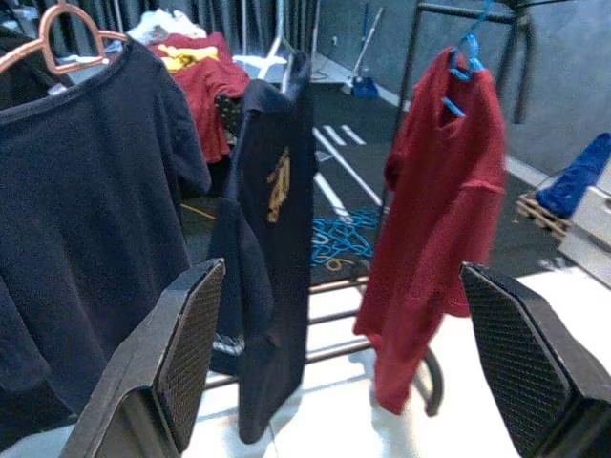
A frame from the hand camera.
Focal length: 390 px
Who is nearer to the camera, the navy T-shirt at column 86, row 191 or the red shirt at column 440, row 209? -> It looks like the navy T-shirt is nearer.
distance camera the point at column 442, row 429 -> Depth: 84.4cm.
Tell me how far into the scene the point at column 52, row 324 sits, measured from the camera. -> Maybe 41.8cm.
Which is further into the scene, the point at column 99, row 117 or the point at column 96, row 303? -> My answer is the point at column 96, row 303.
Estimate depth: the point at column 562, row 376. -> That's 7.1cm.
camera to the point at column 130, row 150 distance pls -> Looks like 43.5cm.
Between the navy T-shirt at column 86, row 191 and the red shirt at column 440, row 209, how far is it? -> I get 46.8cm.
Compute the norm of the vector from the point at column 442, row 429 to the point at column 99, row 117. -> Roughly 88.0cm in a straight line.
